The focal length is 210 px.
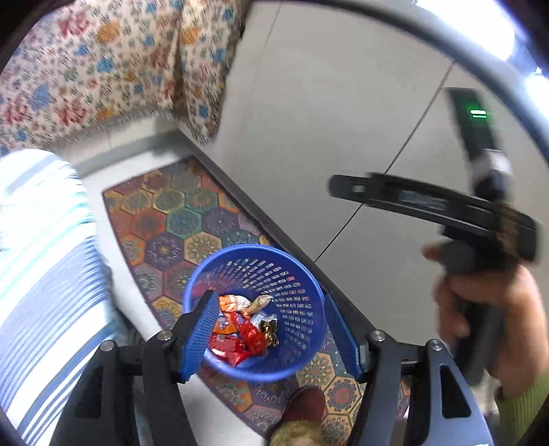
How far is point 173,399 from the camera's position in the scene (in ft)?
0.136

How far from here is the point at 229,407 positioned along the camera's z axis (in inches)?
16.01

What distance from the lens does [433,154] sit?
0.267m

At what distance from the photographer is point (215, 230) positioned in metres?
0.710

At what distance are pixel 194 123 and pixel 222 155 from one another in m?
0.171

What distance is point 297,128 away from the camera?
453 millimetres

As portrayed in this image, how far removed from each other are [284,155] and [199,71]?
414 millimetres

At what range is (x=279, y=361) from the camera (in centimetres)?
40.2

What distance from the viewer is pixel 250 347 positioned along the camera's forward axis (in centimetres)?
44.6

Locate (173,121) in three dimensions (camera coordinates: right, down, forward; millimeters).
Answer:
(-460, -535, 813)

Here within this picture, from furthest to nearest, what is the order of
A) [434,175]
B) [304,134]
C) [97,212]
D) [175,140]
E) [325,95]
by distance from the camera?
[175,140] → [97,212] → [304,134] → [325,95] → [434,175]

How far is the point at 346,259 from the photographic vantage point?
1.735 ft

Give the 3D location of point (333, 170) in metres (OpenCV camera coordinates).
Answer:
(0.141, -0.145, 0.442)

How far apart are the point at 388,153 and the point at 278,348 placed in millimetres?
499

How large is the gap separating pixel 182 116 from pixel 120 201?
0.424 meters

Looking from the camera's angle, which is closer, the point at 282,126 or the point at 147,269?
the point at 282,126

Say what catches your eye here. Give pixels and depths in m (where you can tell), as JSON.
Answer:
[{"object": "table", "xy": [45, 274]}, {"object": "hexagon-patterned multicoloured floor mat", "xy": [178, 223], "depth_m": 0.681}, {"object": "grey wall panel", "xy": [326, 103], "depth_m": 0.370}]

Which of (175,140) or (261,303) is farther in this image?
(175,140)
